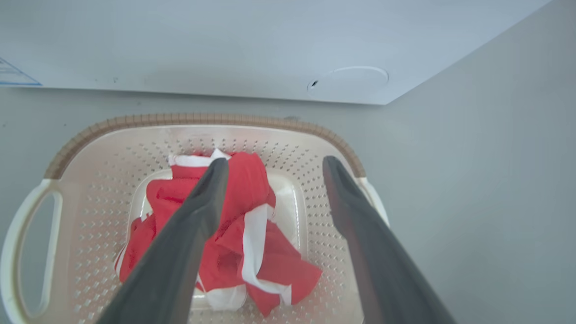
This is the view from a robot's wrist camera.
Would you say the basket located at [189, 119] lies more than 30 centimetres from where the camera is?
No
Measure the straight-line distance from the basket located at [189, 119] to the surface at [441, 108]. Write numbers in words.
Forty-nine centimetres
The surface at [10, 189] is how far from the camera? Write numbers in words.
Thirty-two centimetres
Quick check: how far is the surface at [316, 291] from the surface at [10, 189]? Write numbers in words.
Forty-five centimetres
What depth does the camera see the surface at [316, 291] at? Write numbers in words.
Thirty-three centimetres
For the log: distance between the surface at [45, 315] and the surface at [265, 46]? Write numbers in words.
Thirty centimetres
